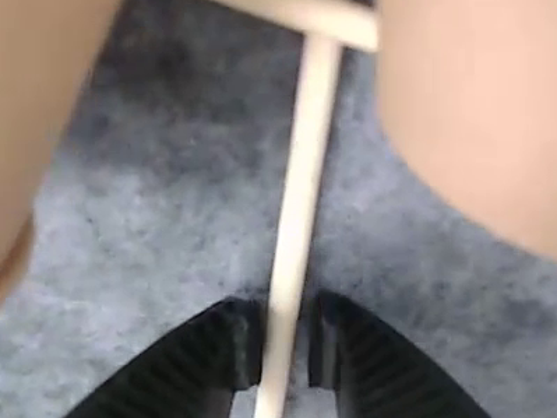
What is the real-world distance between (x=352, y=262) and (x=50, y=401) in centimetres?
7.2

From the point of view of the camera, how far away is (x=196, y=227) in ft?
0.371

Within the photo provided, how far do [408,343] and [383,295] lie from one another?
15 millimetres

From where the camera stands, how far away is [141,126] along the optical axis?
0.105m

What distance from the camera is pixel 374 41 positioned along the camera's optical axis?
0.088m

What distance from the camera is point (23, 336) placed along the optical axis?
0.127m

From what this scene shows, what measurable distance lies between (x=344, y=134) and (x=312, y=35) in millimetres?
19

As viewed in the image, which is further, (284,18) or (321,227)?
(321,227)

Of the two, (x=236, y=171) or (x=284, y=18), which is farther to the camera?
(x=236, y=171)

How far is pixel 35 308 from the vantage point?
0.124 meters

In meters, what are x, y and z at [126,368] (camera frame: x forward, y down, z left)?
(0.101, 0.025, 0.024)

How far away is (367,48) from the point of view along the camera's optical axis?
89 mm

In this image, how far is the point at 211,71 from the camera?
10.0 centimetres

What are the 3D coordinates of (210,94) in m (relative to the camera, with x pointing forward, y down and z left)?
(0.102, -0.018, 0.011)

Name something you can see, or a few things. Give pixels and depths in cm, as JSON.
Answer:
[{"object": "crossing stick", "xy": [254, 0], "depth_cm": 8.6}, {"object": "chopstick", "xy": [299, 195], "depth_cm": 10.2}]

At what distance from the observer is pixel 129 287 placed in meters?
0.120

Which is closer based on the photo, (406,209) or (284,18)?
(284,18)
